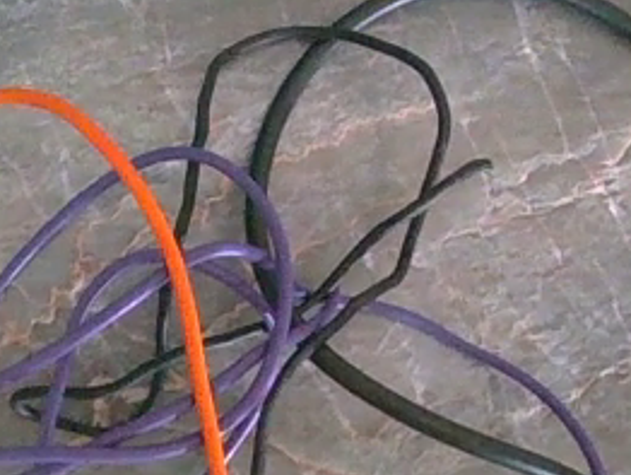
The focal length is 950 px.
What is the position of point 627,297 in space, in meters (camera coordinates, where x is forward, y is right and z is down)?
(0.159, 0.051, 0.010)

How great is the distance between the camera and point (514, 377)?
14.8 cm

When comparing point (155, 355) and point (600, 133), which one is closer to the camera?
point (155, 355)

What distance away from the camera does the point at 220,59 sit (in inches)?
5.67

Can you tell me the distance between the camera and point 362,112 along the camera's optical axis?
0.150 meters

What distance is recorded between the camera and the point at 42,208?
0.138 meters

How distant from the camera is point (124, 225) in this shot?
0.140m

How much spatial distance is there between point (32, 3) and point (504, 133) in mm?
76

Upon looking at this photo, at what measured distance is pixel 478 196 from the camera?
154 mm

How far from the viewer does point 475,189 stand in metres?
0.154

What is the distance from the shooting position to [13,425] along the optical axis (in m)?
0.135

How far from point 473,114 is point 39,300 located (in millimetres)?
74

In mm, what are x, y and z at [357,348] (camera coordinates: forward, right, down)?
(148, 6, 17)

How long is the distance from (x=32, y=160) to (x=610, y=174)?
0.302 feet

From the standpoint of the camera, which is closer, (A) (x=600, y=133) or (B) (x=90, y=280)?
(B) (x=90, y=280)

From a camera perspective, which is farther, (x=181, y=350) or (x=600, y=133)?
(x=600, y=133)

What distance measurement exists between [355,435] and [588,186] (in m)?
0.055

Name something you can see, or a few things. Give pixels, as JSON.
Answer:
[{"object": "orange cable", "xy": [174, 261]}]
